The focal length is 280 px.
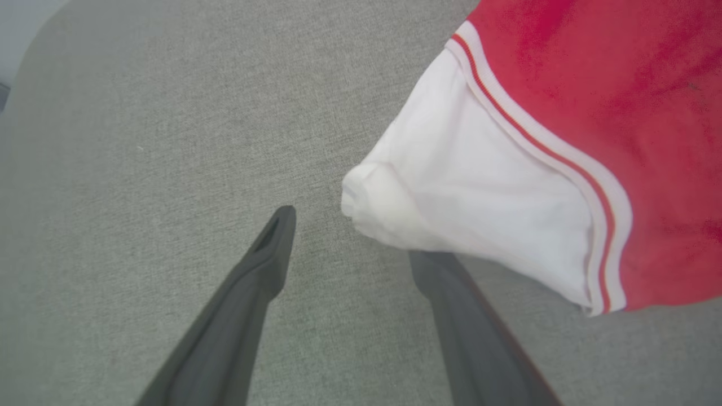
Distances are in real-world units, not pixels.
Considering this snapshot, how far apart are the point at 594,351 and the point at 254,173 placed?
0.635 feet

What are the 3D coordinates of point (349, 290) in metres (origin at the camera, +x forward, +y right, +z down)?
(0.137, -0.004, 0.048)

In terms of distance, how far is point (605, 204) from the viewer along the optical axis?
11.8 cm

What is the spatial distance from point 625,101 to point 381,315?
0.160m

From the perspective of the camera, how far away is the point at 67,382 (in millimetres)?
149

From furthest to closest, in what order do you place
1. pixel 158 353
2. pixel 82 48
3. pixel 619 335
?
pixel 82 48
pixel 158 353
pixel 619 335

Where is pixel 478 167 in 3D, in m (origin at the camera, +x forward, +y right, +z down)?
(0.133, 0.058, -0.013)

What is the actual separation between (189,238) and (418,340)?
13.5cm

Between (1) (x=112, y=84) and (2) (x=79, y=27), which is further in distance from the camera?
(2) (x=79, y=27)

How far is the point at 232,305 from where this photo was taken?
66 mm

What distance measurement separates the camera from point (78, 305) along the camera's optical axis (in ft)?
0.520

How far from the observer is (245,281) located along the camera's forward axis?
0.072 m

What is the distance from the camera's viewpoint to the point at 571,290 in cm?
11.8

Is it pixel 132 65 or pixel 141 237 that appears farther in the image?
pixel 132 65

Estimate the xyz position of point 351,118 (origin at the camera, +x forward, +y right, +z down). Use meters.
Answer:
(0.157, -0.004, -0.044)

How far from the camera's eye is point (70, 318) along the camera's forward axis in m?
0.158

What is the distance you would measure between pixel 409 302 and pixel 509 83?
122mm

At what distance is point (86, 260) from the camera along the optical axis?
0.165 meters

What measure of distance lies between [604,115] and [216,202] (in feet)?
0.686

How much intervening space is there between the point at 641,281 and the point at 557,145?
6.9 centimetres

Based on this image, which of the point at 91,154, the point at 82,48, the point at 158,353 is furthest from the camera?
the point at 82,48

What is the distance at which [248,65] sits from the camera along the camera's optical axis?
0.181m

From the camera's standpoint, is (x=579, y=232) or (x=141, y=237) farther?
(x=141, y=237)
